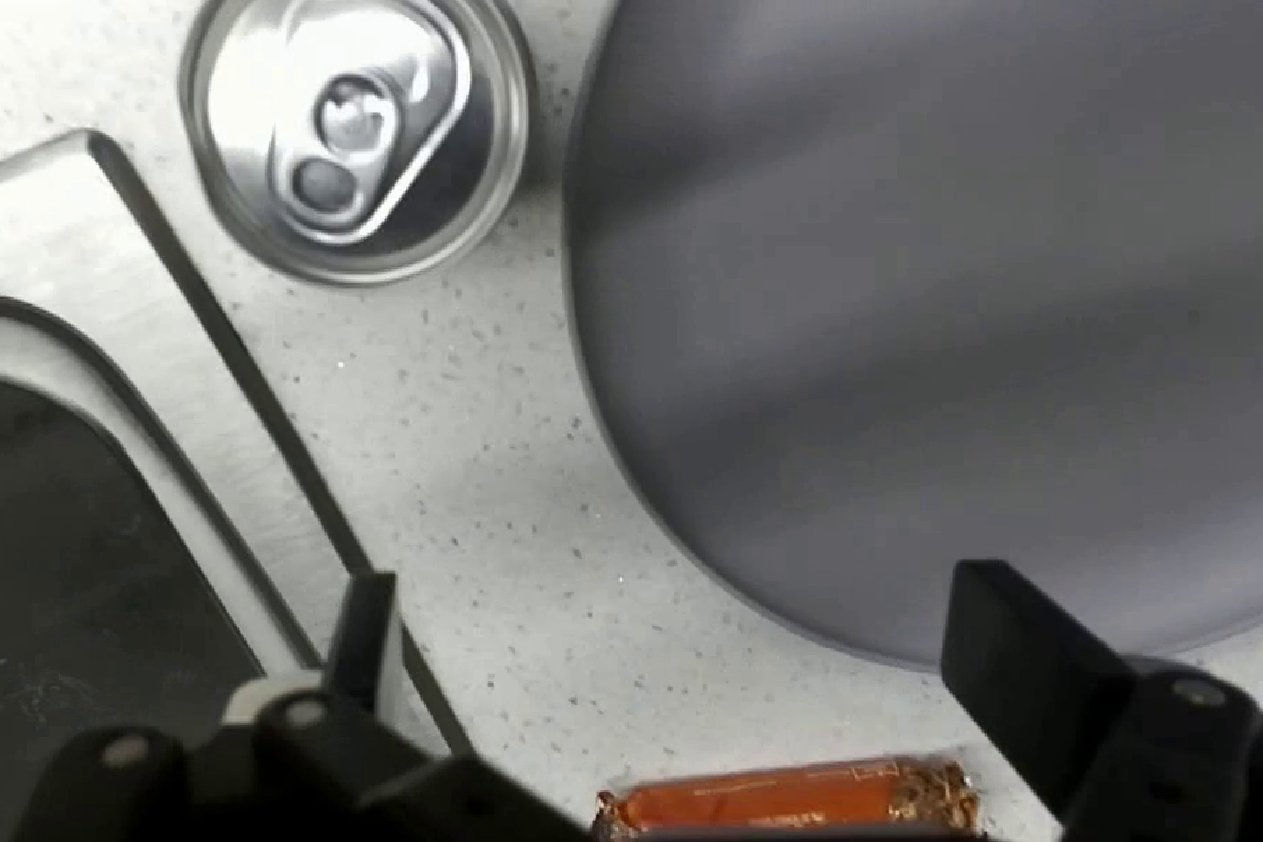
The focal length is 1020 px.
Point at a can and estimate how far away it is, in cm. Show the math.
Location: (357, 99)
Edge pixels: (191, 143), (526, 143)
Span in pixels = 526 − 191 = 335 px
Real span ≈ 7.6 cm
Distance = focal length × real span / span in pixels = 1020 × 7.6 / 335 = 23.1 cm
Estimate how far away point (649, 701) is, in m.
0.327
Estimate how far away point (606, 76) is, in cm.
23.6
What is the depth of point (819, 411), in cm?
28.0
